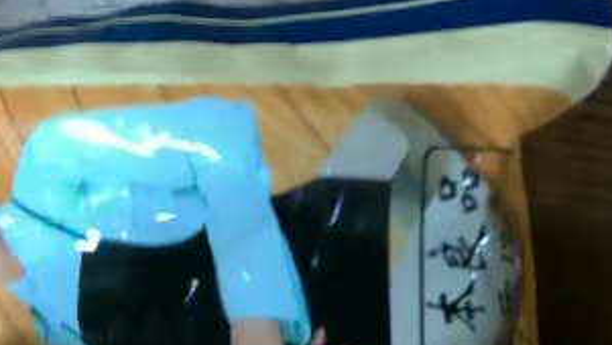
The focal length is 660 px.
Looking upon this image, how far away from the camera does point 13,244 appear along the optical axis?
0.283 ft

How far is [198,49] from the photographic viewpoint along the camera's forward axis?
0.08 m

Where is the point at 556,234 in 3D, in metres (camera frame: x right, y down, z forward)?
(0.035, 0.009, 0.098)

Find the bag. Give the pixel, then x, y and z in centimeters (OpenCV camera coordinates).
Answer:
(208, 177), at (-1.1, 0.1, 7.6)

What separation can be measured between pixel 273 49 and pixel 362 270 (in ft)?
0.09

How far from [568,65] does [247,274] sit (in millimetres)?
41

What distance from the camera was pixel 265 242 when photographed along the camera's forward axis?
7.5 cm

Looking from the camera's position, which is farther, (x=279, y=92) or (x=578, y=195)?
(x=578, y=195)

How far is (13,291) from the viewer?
0.285 ft

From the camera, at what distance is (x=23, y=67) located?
0.09 m

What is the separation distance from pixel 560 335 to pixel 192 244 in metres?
0.06

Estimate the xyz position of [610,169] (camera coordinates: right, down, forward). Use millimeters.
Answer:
(41, -1, 94)

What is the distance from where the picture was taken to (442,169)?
0.07 m

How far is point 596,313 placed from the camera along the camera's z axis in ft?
0.32

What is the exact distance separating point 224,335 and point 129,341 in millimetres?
13

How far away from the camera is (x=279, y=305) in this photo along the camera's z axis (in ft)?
0.25
